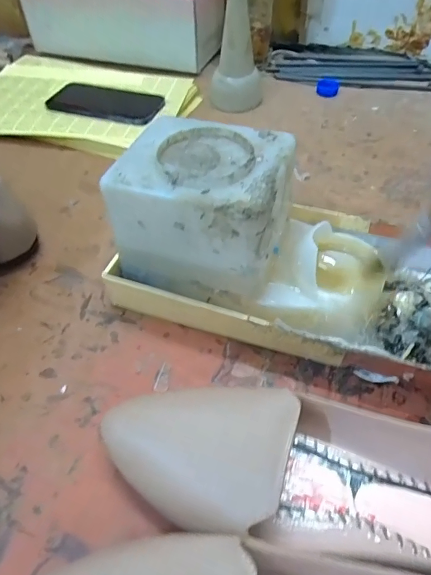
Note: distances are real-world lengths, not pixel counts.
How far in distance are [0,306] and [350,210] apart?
34.7 centimetres

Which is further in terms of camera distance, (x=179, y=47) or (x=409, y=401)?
(x=179, y=47)

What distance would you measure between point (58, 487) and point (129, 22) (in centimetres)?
60.2

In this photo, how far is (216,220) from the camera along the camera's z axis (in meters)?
0.263

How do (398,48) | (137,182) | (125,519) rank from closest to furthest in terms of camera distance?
(125,519)
(137,182)
(398,48)

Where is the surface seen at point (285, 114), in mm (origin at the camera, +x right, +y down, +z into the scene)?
(93, -230, 563)

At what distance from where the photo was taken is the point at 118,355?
1.080 ft

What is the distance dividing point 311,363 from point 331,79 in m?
0.465

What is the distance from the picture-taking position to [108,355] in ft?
1.077

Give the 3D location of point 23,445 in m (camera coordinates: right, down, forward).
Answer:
(-0.128, 0.105, 0.283)

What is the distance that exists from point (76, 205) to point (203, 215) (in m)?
0.243

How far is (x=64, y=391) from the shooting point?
308 mm

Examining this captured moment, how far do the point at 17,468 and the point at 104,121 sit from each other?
40.5 centimetres

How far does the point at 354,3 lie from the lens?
2.021 ft

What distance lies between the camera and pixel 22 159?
50.3 cm

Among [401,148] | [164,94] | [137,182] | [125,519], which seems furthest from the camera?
[164,94]

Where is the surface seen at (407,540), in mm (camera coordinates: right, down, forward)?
(106, 140, 235)

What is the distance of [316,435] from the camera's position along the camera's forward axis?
0.271 m

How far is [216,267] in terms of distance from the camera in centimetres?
29.7

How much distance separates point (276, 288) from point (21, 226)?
230 millimetres

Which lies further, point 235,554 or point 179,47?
point 179,47

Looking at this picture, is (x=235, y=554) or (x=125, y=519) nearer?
(x=235, y=554)

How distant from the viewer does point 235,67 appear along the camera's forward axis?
0.541 meters
